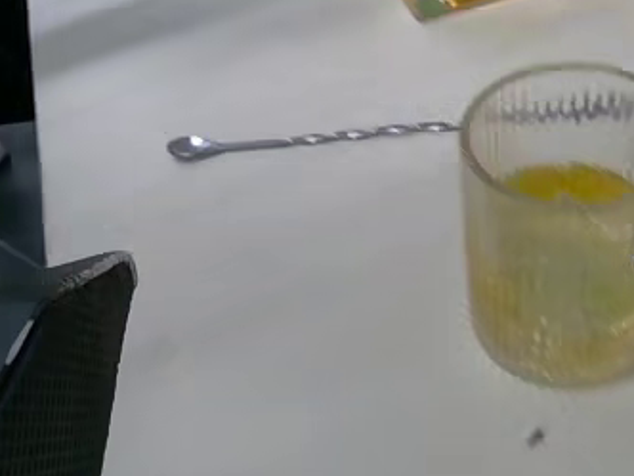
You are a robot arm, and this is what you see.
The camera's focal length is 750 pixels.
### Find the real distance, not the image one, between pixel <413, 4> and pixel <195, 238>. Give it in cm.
20.2

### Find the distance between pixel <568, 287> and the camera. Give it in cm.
24.2

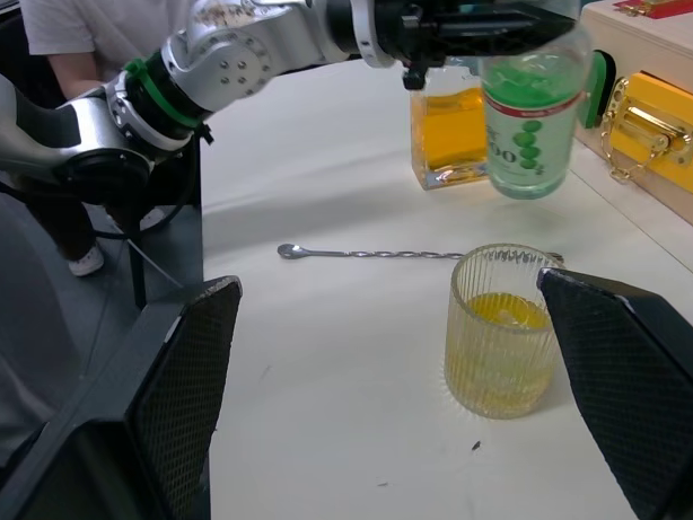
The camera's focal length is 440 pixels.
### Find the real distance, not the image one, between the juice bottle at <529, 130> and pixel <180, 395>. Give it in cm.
30.4

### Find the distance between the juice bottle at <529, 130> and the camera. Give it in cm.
30.6

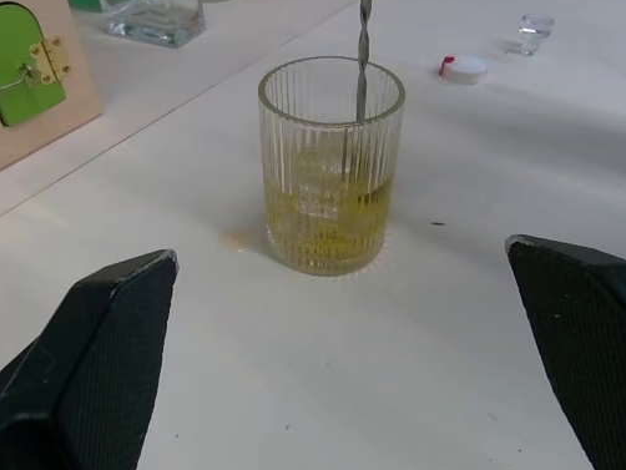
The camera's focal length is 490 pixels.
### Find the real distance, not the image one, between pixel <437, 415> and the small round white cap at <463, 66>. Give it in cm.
30.9

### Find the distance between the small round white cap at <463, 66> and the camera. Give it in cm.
41.2

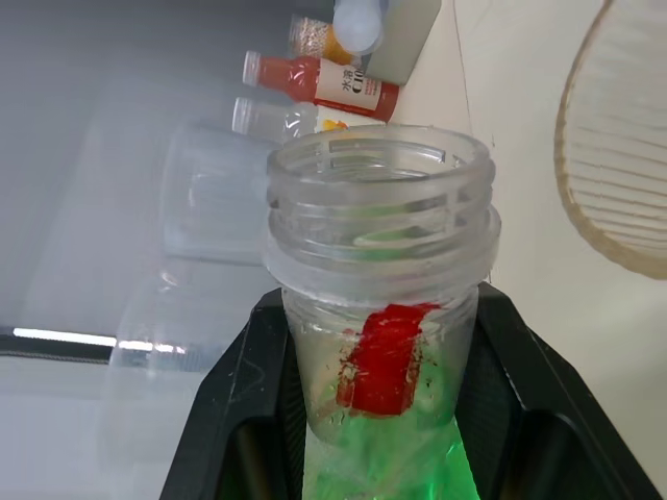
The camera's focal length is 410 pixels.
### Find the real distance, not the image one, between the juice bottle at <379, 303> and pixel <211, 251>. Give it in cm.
38.5

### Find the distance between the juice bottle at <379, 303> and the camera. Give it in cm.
5.9

